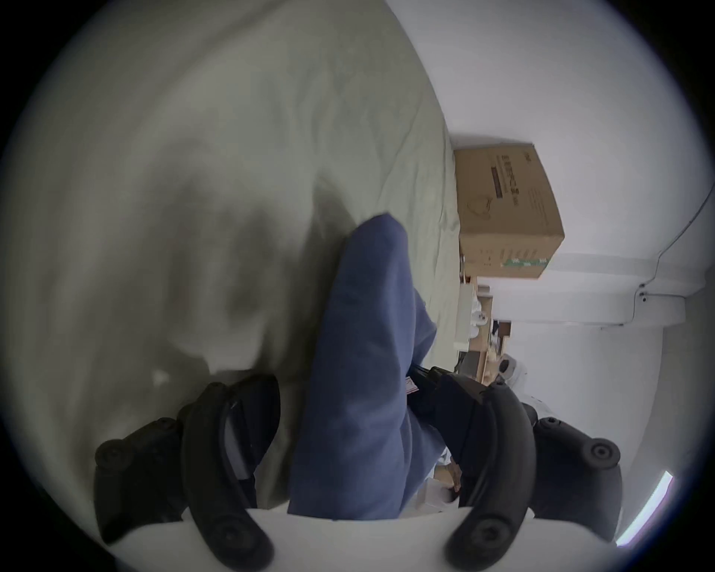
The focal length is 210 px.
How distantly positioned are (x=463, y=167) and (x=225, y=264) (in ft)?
3.942

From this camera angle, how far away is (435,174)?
0.385 metres

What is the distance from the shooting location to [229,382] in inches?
3.01

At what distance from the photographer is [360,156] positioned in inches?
5.65

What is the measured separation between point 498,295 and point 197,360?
3.270 metres

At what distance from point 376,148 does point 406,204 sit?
0.080 m

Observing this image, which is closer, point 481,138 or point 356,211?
point 356,211

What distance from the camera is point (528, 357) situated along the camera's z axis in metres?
2.163

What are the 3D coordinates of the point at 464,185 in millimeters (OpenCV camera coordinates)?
(522, -500, 880)

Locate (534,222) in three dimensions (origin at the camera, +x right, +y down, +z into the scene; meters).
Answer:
(0.748, -0.272, 0.666)

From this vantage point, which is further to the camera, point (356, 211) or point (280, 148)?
point (356, 211)

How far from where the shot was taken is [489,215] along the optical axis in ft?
2.567

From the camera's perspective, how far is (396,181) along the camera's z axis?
0.663ft

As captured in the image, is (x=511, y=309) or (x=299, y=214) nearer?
(x=299, y=214)

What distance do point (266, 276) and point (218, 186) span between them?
0.148ft

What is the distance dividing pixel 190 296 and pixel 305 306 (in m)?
0.062

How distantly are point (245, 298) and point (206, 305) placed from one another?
1.8 cm

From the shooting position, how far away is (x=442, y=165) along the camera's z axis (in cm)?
48.3

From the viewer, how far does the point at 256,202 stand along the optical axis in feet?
0.263

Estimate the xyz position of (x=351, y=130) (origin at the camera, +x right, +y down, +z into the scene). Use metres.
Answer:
(-0.005, -0.117, 0.131)

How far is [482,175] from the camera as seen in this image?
0.842 m

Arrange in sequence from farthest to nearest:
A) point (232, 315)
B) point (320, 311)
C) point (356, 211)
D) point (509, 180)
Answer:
point (509, 180)
point (356, 211)
point (320, 311)
point (232, 315)

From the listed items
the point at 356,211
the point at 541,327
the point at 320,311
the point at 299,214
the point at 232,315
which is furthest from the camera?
the point at 541,327
